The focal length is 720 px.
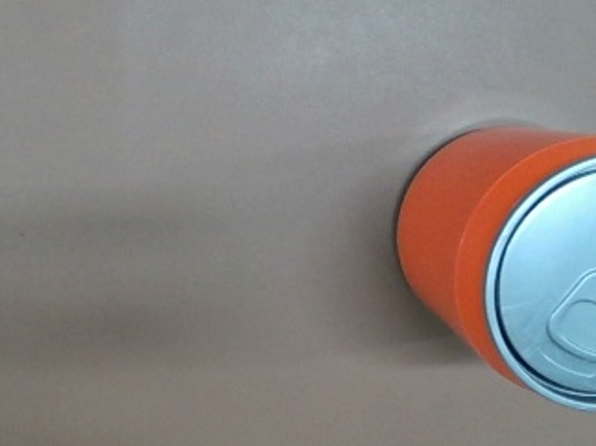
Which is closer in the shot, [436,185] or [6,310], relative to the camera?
[436,185]

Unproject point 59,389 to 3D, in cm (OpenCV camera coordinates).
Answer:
(-22.8, 16.0, 65.8)

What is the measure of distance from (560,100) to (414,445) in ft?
1.125

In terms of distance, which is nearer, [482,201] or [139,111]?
[482,201]

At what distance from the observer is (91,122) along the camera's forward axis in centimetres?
61.8

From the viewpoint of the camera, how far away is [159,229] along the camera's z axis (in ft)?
2.100

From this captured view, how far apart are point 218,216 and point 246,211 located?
0.025 m

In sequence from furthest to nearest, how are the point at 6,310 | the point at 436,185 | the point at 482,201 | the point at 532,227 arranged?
1. the point at 6,310
2. the point at 436,185
3. the point at 482,201
4. the point at 532,227

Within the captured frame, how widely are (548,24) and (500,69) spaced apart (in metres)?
0.053

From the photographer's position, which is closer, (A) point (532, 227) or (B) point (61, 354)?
(A) point (532, 227)

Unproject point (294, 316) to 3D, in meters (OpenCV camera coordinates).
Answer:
(-0.005, 0.087, 0.666)

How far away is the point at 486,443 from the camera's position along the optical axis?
704 mm

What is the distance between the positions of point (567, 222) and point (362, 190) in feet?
0.710

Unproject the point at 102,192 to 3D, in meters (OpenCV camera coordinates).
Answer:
(-0.177, -0.027, 0.630)

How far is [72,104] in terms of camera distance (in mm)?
614

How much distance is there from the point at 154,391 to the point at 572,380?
368mm

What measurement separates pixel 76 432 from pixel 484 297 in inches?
16.31

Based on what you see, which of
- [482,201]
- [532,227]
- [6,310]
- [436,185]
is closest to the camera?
[532,227]

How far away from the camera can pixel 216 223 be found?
0.644 meters

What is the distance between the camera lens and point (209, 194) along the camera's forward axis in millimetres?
639

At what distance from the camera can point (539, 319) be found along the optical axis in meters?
0.477

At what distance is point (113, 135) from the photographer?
2.041 ft

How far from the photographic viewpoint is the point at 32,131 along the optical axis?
615mm
